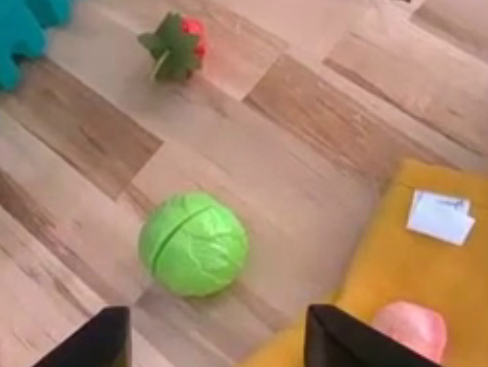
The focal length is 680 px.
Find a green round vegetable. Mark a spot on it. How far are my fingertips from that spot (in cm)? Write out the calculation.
Where the fingertips would meet: at (228, 333), depth ≈ 10.9 cm
Green round vegetable: at (193, 235), depth ≈ 31.8 cm
Forward = object depth - fingertip depth = 31.8 - 10.9 = 20.9 cm
Right of the fingertips ≈ 0.4 cm
Down from the fingertips ≈ -1.0 cm
Straight-line distance = √(forward² + right² + down²) = √(20.9² + 0.4² + (-1.0)²) = 20.9 cm
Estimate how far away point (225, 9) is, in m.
0.405
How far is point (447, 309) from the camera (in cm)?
29.8
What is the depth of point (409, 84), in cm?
35.9
